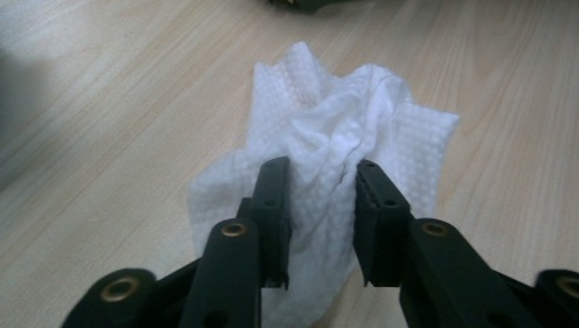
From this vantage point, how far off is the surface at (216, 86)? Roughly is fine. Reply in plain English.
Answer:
Somewhere near 14 centimeters.
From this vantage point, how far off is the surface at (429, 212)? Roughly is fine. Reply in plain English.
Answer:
Somewhere near 10 centimeters.
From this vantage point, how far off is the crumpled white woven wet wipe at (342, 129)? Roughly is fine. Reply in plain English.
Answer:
Somewhere near 11 centimeters.
